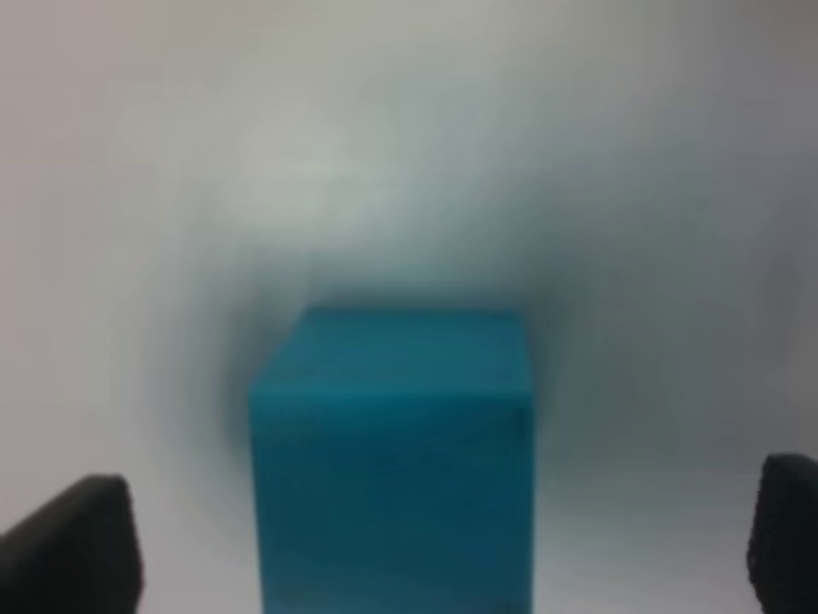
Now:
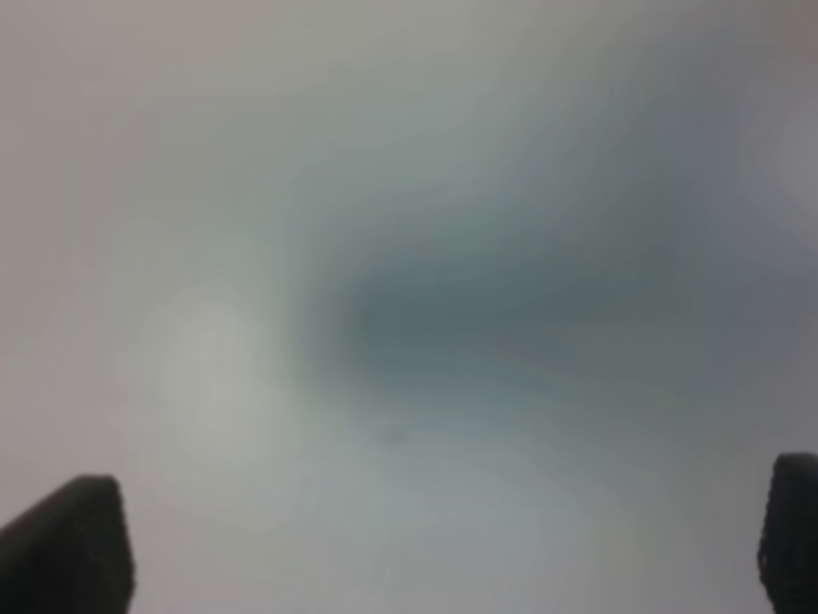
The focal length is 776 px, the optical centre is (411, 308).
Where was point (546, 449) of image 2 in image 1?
out of view
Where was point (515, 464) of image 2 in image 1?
out of view
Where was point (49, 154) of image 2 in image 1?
out of view
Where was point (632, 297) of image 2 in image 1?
out of view
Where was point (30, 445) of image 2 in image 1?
out of view
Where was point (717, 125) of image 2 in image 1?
out of view
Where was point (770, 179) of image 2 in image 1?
out of view
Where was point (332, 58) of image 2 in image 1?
out of view
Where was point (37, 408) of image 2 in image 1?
out of view
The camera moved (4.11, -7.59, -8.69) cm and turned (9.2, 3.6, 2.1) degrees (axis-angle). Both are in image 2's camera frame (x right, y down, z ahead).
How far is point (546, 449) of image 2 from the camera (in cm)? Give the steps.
Same point in image 1: out of view, so can't triangulate
Depth ~ 19.0 cm
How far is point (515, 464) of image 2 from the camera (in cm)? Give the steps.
Same point in image 1: out of view, so can't triangulate
Depth ~ 19.1 cm
